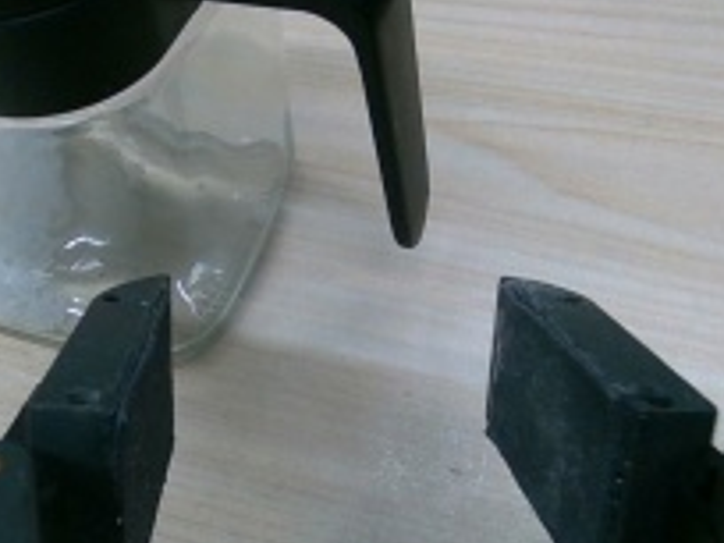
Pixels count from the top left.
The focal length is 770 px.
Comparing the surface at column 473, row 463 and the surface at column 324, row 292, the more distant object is the surface at column 324, row 292.
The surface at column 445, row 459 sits 139 millimetres from the camera.
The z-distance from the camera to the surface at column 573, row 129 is 190 millimetres.
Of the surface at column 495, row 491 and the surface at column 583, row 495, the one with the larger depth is the surface at column 495, row 491.
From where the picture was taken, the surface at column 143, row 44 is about 98 millimetres away.
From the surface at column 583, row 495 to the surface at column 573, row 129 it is 128 millimetres.
